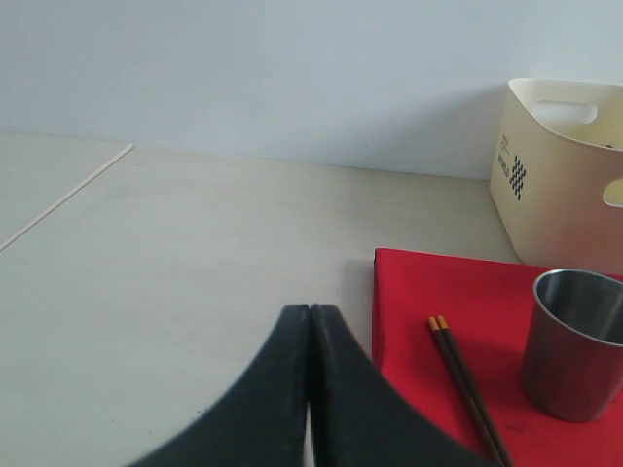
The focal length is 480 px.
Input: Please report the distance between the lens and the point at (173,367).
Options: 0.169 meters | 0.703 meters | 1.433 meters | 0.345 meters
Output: 0.345 meters
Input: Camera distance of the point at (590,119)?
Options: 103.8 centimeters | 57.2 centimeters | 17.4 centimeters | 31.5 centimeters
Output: 57.2 centimeters
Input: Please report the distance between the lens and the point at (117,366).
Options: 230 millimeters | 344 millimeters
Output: 344 millimeters
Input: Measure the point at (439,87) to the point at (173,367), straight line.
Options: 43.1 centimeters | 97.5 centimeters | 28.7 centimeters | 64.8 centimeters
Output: 43.1 centimeters
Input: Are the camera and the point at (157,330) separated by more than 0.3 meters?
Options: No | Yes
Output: Yes
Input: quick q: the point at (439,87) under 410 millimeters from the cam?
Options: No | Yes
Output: No
